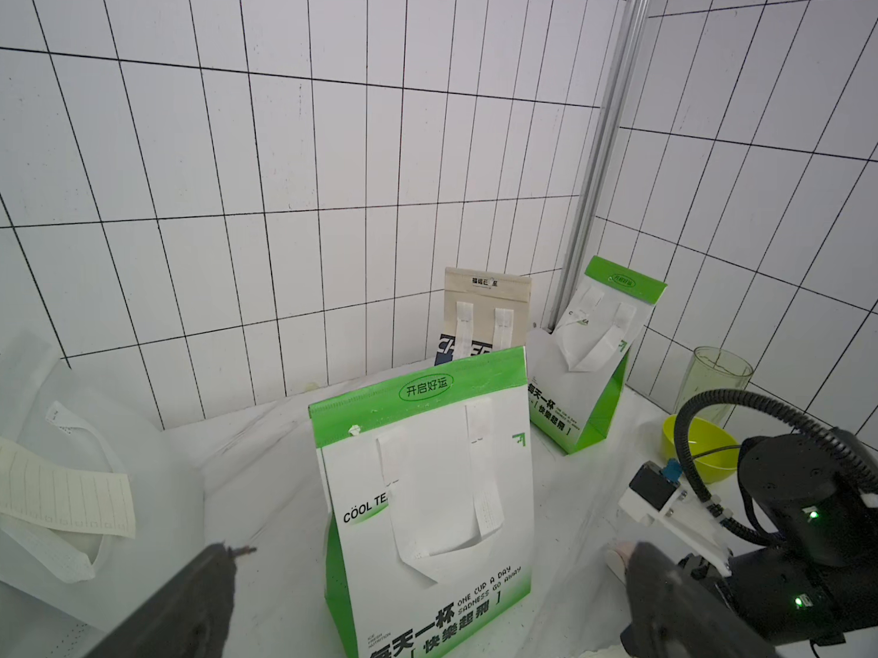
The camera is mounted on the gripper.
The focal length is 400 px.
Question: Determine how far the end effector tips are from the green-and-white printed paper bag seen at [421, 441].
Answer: 9.0 in.

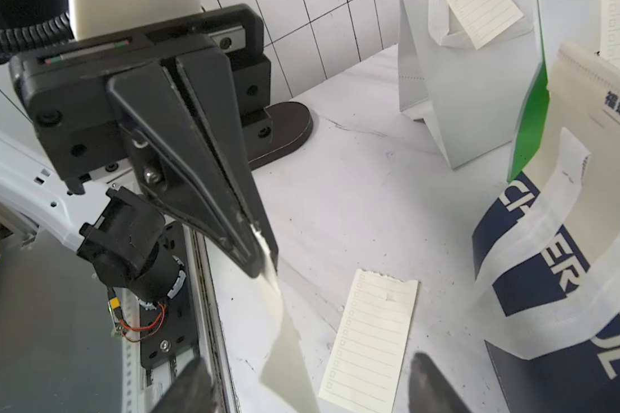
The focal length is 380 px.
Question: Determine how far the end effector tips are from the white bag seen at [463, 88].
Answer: 16.9 in.

